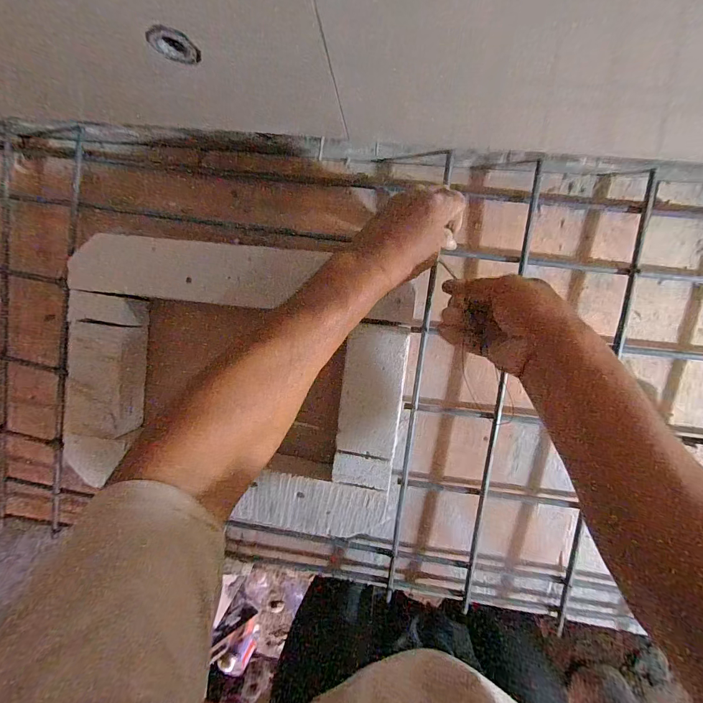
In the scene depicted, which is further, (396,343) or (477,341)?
(396,343)

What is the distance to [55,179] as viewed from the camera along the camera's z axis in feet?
1.891

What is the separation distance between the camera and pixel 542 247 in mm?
463

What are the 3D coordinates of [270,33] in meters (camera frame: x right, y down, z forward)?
(-0.162, -0.639, 0.724)

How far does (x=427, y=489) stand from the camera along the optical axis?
0.504m

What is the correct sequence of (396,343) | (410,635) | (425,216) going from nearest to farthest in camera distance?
1. (425,216)
2. (396,343)
3. (410,635)

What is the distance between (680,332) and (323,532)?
518 millimetres

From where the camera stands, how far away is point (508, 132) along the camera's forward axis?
47.7cm

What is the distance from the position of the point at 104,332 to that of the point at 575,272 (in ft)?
2.067

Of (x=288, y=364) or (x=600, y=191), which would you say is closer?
(x=288, y=364)

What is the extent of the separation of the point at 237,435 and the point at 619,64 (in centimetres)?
60.8

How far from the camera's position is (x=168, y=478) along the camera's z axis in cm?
24.0

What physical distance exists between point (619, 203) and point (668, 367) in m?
0.217

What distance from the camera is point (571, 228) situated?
1.499 ft

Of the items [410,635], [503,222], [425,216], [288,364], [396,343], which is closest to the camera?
[288,364]

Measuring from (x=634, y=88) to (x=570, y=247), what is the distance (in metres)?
0.202

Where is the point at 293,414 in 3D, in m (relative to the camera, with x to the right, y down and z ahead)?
(-0.050, 0.055, 0.316)

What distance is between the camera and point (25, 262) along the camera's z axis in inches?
21.22

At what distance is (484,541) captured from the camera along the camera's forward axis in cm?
49.9

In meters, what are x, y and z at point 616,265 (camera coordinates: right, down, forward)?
(0.326, -0.105, 0.443)

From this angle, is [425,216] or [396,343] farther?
[396,343]

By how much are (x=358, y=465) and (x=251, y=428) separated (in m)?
0.211

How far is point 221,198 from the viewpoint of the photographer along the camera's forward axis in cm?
49.3
